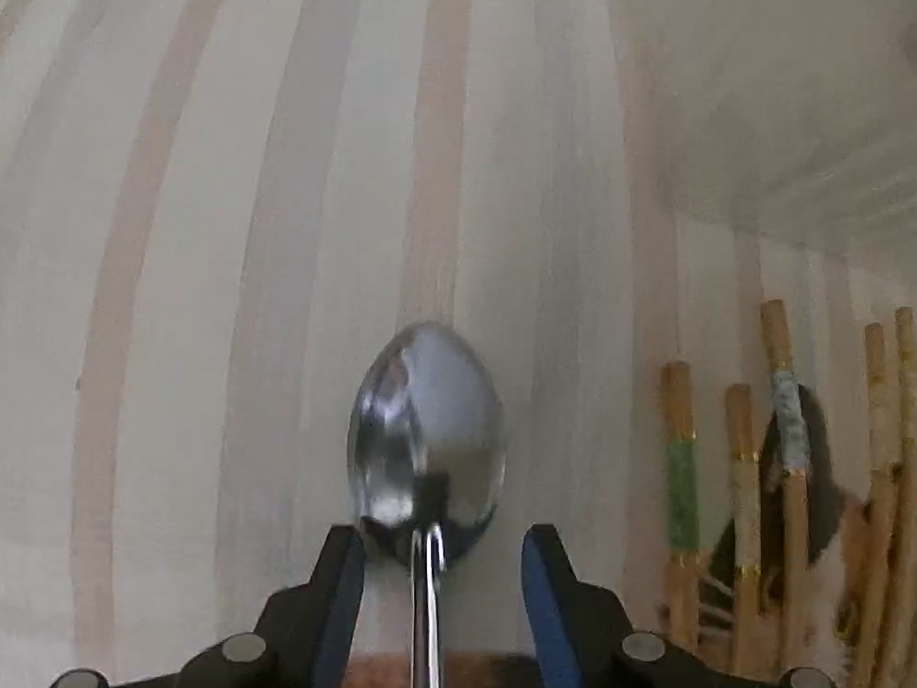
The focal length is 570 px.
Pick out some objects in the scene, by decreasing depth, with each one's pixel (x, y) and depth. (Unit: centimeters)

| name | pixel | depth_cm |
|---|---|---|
| wooden chopstick | [786, 403] | 15.2 |
| wooden chopstick | [747, 654] | 14.0 |
| wooden chopstick | [682, 592] | 13.9 |

